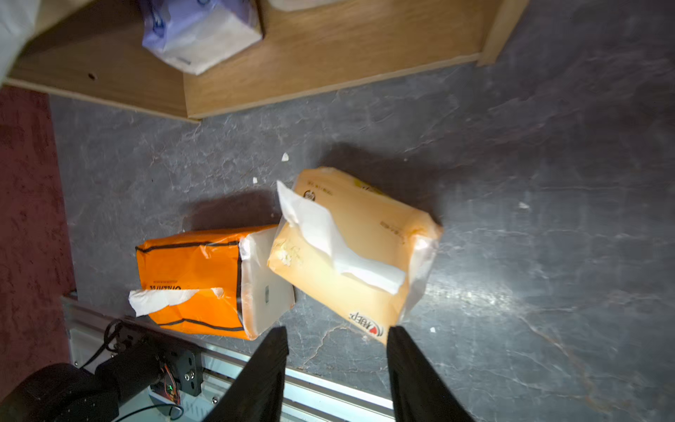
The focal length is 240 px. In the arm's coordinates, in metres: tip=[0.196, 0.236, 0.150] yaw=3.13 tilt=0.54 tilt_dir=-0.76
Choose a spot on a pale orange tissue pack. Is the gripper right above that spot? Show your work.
Pale orange tissue pack: pixel (376, 245)
Going straight down, the gripper lands at: (394, 248)
Gap right in the image ≈ -0.003 m
Gap up in the image ≈ 0.017 m
Image right, in the arm's axes = (cos(yaw), sin(yaw)) = (cos(3.13), sin(3.13)) = (-1.000, 0.012)
Image up, in the arm's axes = (-sin(yaw), cos(yaw)) = (-0.012, -1.000)
Move = gap right * image right + gap up * image up = -0.003 * (-1.000, 0.012) + 0.017 * (-0.012, -1.000) = (0.003, -0.017) m
Target = tip + move = (0.196, 0.236) + (0.003, -0.017) = (0.199, 0.219) m
Length of the move = sqrt(0.003^2 + (-0.017)^2) = 0.017 m
Lined up (within 0.02 m)? 0.017 < 0.02, so yes
